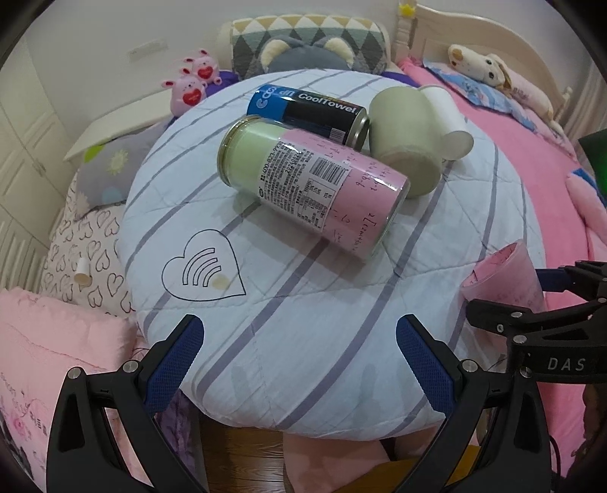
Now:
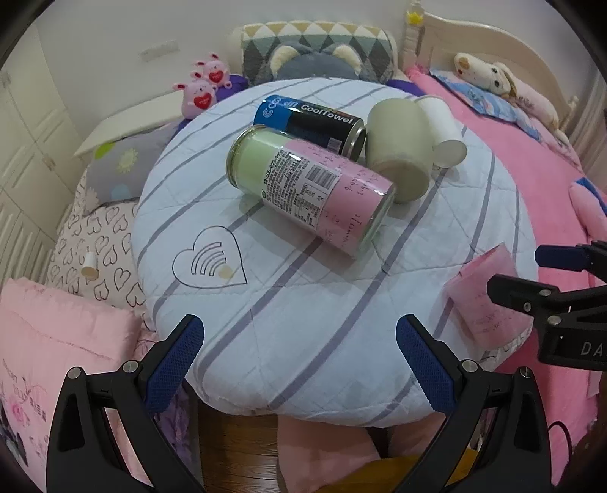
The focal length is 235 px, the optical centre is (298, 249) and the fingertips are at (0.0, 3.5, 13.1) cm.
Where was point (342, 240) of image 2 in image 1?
[353, 242]
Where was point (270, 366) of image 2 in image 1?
[275, 386]
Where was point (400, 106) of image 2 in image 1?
[404, 94]
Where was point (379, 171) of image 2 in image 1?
[389, 163]
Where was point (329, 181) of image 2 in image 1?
[337, 176]
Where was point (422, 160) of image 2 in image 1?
[431, 152]
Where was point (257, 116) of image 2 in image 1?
[250, 107]
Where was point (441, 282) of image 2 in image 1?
[456, 283]
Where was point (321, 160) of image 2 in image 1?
[326, 152]
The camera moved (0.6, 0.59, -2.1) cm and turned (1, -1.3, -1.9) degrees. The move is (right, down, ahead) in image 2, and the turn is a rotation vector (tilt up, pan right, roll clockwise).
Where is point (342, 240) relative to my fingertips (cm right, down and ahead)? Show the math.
In image 1: (353, 242)
Lens distortion: small
Without the rotation = (353, 242) rotated by (-1, 1.3, 1.9) degrees = (359, 248)
Parallax in x = 359 - 342 = 17 px
Pixels from centre = 359 - 298 = 61 px
Depth = (focal length * move right - pixels from centre * move ahead) / parallax = (235 * 0.6 - 61 * (-2.1)) / 17 = (141 - (-128.1)) / 17 = 269.1 / 17 = 15.8 cm
Right of the camera = (x - centre x) * depth / focal length = (342 - 298) * 15.8 / 235 = 3.0 cm
Down from the camera = (y - centre y) * depth / focal length = (240 - 249) * 15.8 / 235 = -0.6 cm
From the fingertips = (right, down, depth) - fingertips = (3.0, -0.6, 15.8) - (0.0, 3.5, 13.1) = (3.0, -4.1, 2.7) cm
If I closed now, would that point be between the fingertips? no
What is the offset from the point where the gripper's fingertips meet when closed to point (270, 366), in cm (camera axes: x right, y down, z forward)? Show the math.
In image 1: (275, 386)
Lens distortion: too large to triangulate
Depth by eye ~ 14.8 cm
Right of the camera ~ -1.9 cm
Down from the camera ~ 8.2 cm
From the fingertips = (right, down, depth) - fingertips = (-1.9, 8.2, 14.8) - (0.0, 3.5, 13.1) = (-1.9, 4.7, 1.7) cm
If I closed now, would that point be between the fingertips? no
